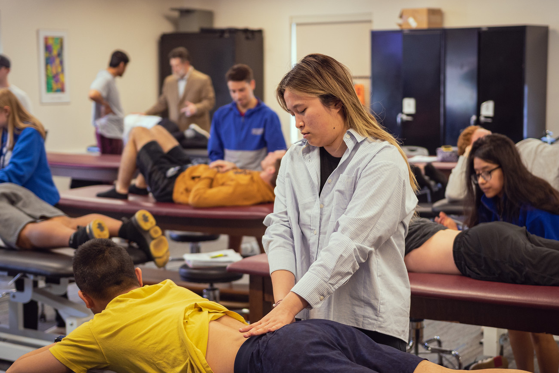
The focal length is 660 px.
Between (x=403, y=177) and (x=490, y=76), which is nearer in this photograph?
(x=403, y=177)

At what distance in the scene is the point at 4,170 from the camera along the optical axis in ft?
11.7

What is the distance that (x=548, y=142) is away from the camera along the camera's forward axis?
4.46 m

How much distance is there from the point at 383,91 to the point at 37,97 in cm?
414

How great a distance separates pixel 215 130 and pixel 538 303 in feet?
9.63

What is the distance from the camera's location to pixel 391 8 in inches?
324

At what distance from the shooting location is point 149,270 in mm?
3658

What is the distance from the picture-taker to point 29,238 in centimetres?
325

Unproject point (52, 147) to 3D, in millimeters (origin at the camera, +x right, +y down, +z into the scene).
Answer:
(-2793, -483, 8263)

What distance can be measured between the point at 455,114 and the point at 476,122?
0.25 meters

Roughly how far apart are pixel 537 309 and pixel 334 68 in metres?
1.11

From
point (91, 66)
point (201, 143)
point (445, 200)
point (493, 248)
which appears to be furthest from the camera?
point (91, 66)

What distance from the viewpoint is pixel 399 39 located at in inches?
301

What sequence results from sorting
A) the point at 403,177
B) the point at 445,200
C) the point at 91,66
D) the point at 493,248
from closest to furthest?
the point at 403,177
the point at 493,248
the point at 445,200
the point at 91,66

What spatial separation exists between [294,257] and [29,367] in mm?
775

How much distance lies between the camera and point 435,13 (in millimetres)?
7613

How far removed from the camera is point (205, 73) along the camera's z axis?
893 centimetres

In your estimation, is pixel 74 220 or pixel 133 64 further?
pixel 133 64

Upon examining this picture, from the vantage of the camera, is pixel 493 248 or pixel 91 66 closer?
pixel 493 248

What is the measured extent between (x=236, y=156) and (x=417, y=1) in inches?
176

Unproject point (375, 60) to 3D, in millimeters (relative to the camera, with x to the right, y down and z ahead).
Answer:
(1138, -1493, 7872)

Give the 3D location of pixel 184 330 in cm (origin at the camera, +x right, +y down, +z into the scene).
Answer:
(-24, 37, 171)

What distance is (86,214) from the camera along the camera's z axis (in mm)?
4159
